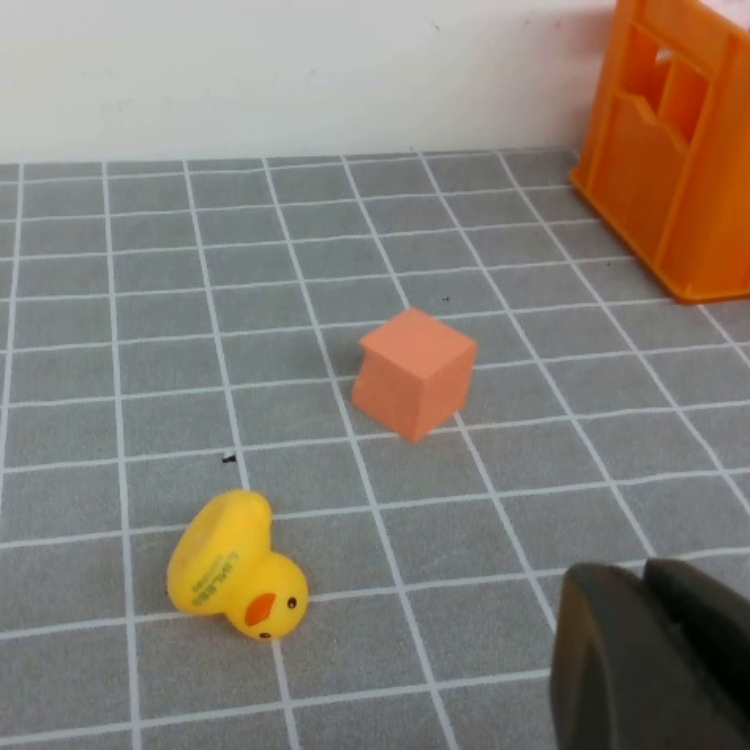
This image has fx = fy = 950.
the yellow duck real width	5 cm
the yellow duck observed depth	32 cm
